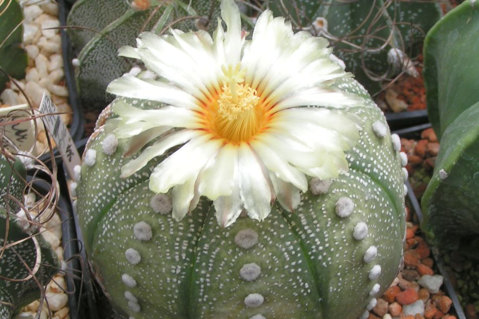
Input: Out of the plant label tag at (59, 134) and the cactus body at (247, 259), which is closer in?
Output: cactus body
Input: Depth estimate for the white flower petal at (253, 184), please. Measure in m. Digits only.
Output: 0.232
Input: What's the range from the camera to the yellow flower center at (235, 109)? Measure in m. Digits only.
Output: 0.241
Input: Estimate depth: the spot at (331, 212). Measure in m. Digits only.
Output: 0.249
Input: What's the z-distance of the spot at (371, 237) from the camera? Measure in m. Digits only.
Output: 0.259
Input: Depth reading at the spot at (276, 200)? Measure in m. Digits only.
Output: 0.245
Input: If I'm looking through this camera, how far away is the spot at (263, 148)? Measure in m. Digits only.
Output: 0.237
